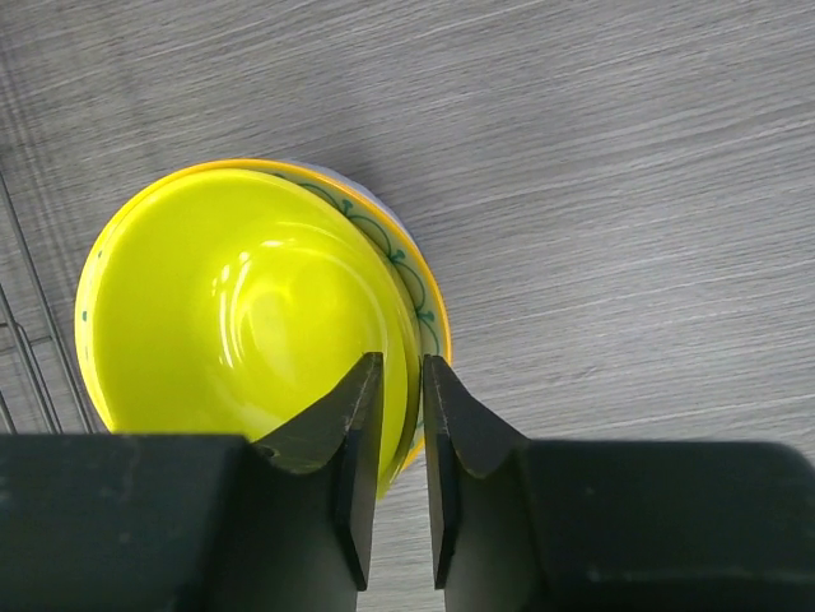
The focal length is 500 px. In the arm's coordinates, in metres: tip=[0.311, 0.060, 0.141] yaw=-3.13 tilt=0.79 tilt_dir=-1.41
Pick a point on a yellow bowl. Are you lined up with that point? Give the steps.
Yellow bowl: at (233, 296)
Spot straight below the gripper: (400, 365)
Gap right in the image ≈ -0.067 m
Gap up in the image ≈ 0.018 m
Image right, in the arm's axes = (cos(yaw), sin(yaw)) = (cos(-3.13), sin(-3.13)) = (-1.000, -0.012)
Image up, in the arm's axes = (-sin(yaw), cos(yaw)) = (0.012, -1.000)
Move = gap right × image right + gap up × image up = -0.067 × (-1.000, -0.012) + 0.018 × (0.012, -1.000) = (0.067, -0.017) m
Target = tip + move = (0.311, 0.060) + (0.067, -0.017) = (0.378, 0.043) m
Length of the move = √(0.067² + (-0.017)²) = 0.069 m
Lined up (within 0.02 m)? 0.069 ≥ 0.02, so no
